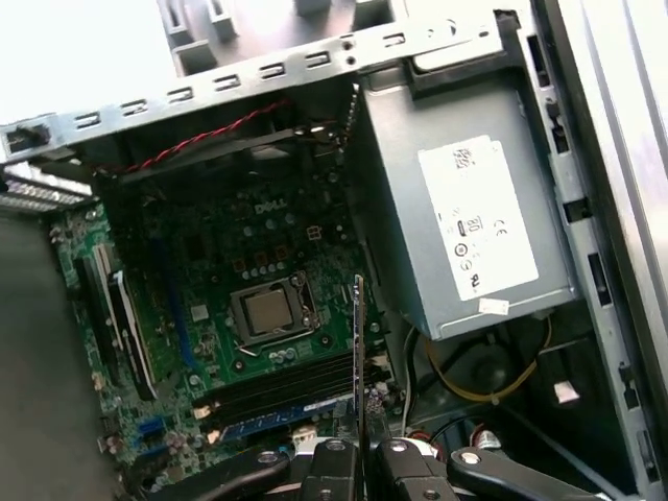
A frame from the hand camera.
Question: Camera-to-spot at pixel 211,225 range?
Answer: 13.6 in

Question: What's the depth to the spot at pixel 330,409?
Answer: 12.9 in

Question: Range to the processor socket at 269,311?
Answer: 13.4 in

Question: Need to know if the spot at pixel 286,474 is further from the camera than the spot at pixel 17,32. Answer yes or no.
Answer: no

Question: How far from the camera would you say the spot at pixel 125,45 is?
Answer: 14.0 in

